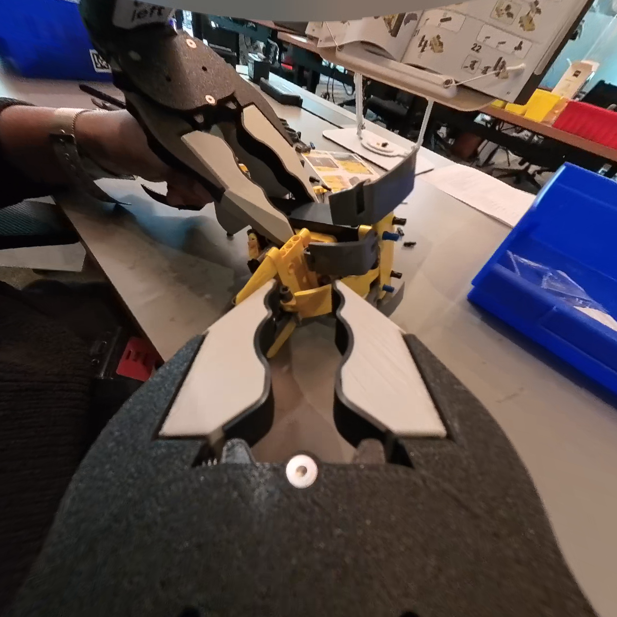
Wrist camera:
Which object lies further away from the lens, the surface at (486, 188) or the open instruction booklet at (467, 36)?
the surface at (486, 188)

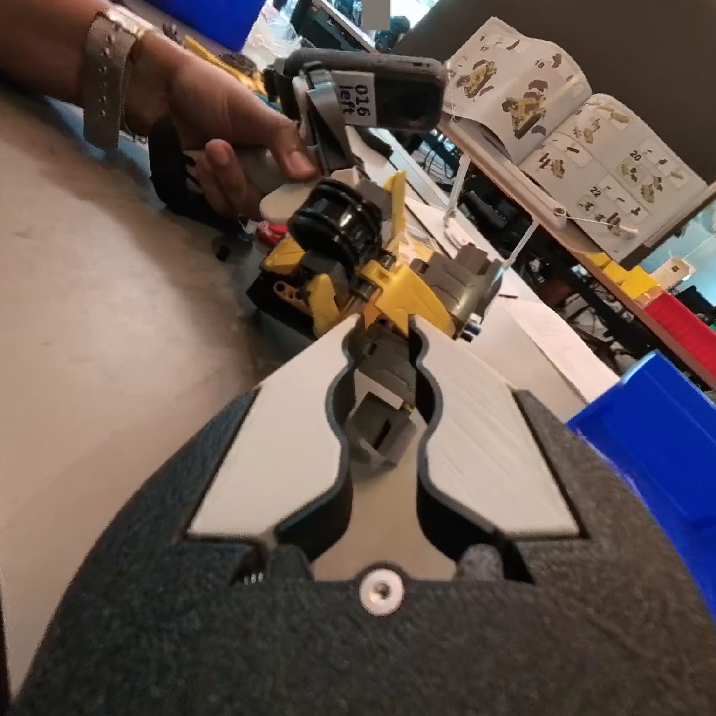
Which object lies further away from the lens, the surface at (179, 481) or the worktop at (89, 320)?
the worktop at (89, 320)

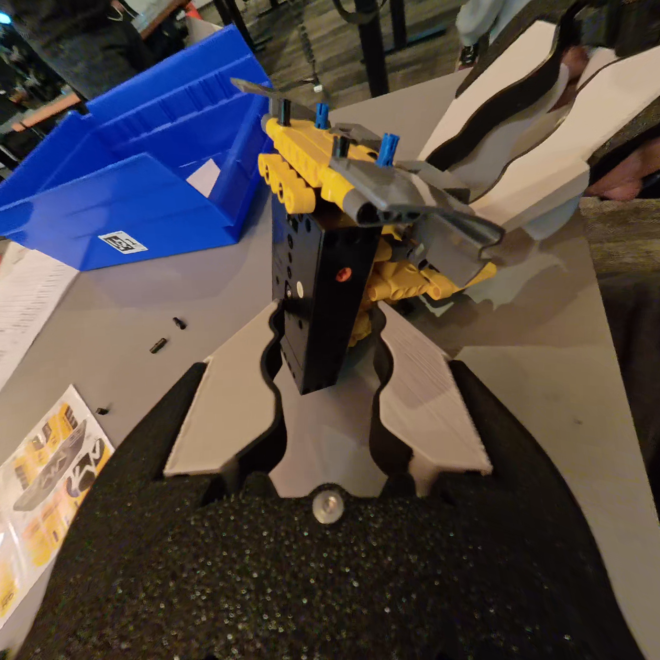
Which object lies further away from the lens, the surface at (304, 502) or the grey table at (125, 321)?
the grey table at (125, 321)

